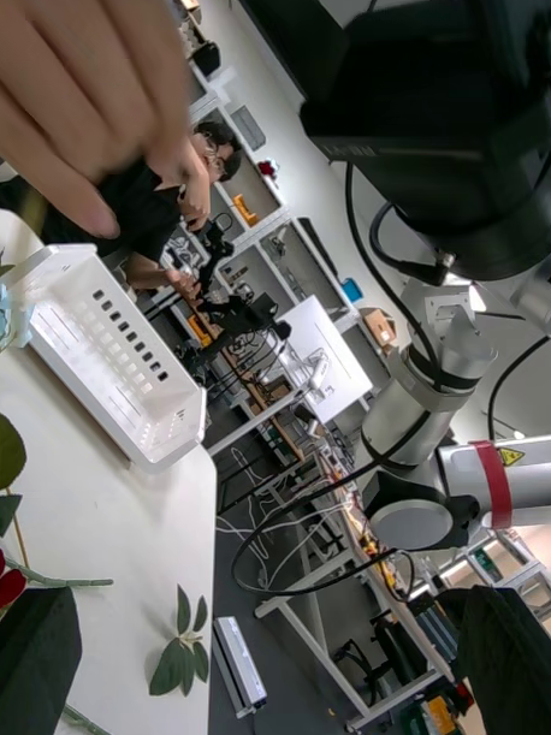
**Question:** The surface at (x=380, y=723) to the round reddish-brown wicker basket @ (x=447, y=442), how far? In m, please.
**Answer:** I don't see any round reddish-brown wicker basket in this image.

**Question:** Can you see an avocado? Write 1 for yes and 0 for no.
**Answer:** 0

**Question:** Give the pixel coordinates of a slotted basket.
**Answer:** (x=108, y=355)

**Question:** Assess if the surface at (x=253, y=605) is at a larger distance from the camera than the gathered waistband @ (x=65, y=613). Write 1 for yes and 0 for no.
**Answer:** I can't see the gathered waistband here.

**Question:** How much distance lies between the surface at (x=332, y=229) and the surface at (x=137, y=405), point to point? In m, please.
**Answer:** About 5.18 meters.

